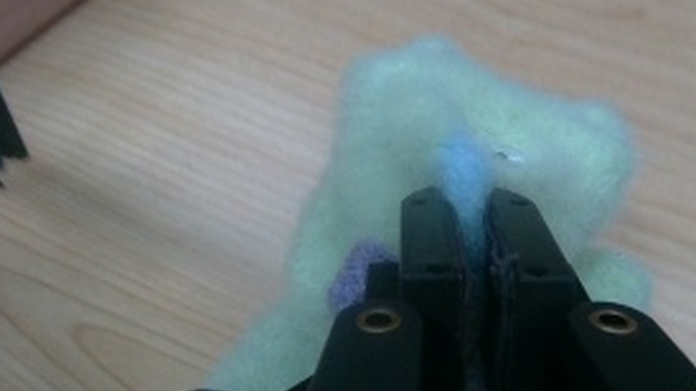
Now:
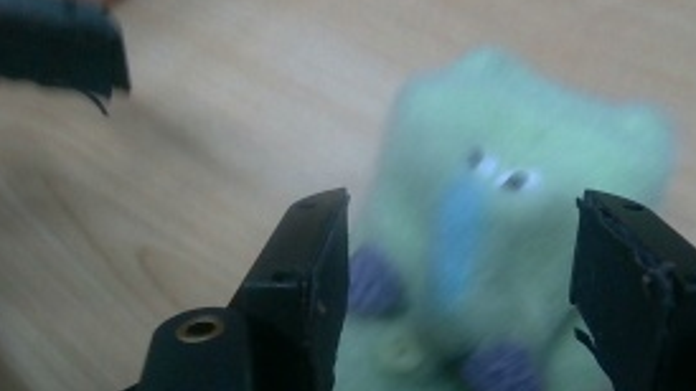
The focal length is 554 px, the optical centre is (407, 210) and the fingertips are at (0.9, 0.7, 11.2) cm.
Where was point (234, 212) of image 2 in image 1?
[174, 276]
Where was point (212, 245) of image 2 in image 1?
[154, 314]
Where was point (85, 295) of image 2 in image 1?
[14, 387]
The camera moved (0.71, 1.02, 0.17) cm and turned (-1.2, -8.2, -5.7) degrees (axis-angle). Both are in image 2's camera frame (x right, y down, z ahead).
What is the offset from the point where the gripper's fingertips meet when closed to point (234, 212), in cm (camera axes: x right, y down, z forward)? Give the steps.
Same point in image 1: (174, 276)
Lens distortion: small
With the camera's turn undone = (174, 276) rotated by (1.2, 8.2, 5.7) degrees = (258, 243)
Parallax in y = 243 - 212 = 31 px
Pixels from centre = 243 - 210 = 33 px
Depth = (focal length * move down - pixels from centre * move ahead) / parallax = (554 * 1.02 - 33 * 0.17) / 31 = (565.08 - 5.61) / 31 = 559.47 / 31 = 18.0 cm
Right of the camera = (x - centre x) * depth / focal length = (234 - 407) * 18.0 / 554 = -5.6 cm
Down from the camera = (y - centre y) * depth / focal length = (212 - 210) * 18.0 / 554 = 0.1 cm
Offset = (right, down, depth) - fingertips = (-5.6, 0.1, 18.0) - (0.9, 0.7, 11.2) = (-6.5, -0.6, 6.8) cm
Would closing now pinch that exact spot? no
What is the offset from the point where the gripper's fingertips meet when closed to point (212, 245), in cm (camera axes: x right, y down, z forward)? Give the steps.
Same point in image 1: (154, 314)
Lens distortion: small
With the camera's turn undone = (154, 314) rotated by (1.2, 8.2, 5.7) degrees = (237, 276)
Parallax in y = 276 - 245 = 31 px
Pixels from centre = 276 - 210 = 66 px
Depth = (focal length * move down - pixels from centre * move ahead) / parallax = (554 * 1.02 - 66 * 0.17) / 31 = (565.08 - 11.22) / 31 = 553.86 / 31 = 17.9 cm
Right of the camera = (x - centre x) * depth / focal length = (212 - 407) * 17.9 / 554 = -6.3 cm
Down from the camera = (y - centre y) * depth / focal length = (245 - 210) * 17.9 / 554 = 1.1 cm
Offset = (right, down, depth) - fingertips = (-6.3, 1.1, 17.9) - (0.9, 0.7, 11.2) = (-7.2, 0.4, 6.7) cm
Would closing now pinch that exact spot? no
